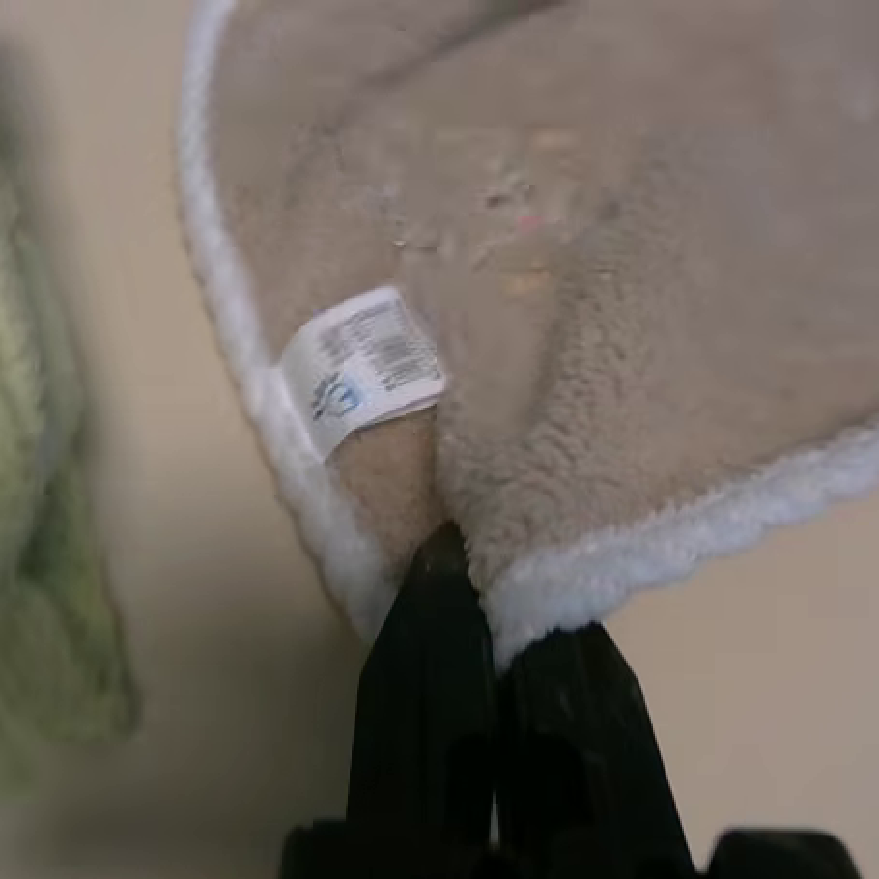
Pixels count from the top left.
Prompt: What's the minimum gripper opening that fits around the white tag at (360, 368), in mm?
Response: about 24 mm

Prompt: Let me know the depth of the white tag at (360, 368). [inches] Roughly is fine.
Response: about 5 in

